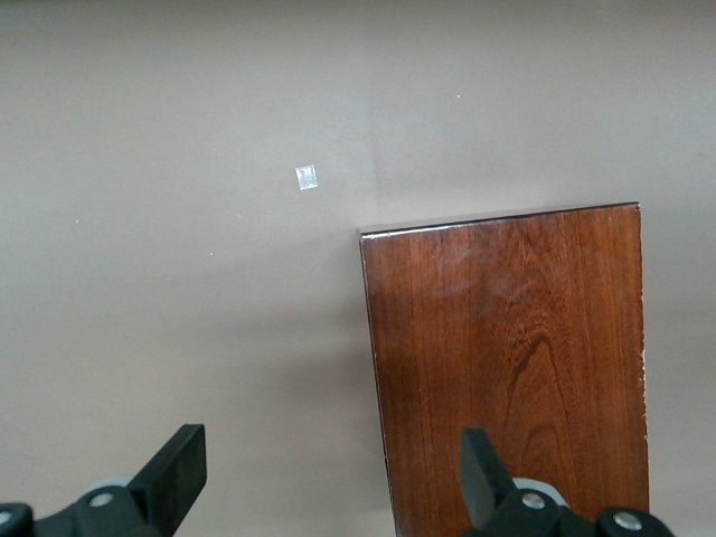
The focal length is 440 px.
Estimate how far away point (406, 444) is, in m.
0.41
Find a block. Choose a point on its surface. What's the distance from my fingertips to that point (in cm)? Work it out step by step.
Where the fingertips would meet: at (334, 437), depth ≈ 16.4 cm
Block: at (506, 318), depth ≈ 39.8 cm
Forward = object depth - fingertip depth = 39.8 - 16.4 = 23.4 cm
Right of the fingertips ≈ 14.4 cm
Down from the fingertips ≈ -2.1 cm
Total distance = sqrt(forward^2 + right^2 + down^2) = sqrt(23.4^2 + 14.4^2 + (-2.1)^2) = 27.6 cm
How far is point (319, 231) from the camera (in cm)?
58.9
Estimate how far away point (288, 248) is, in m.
0.59
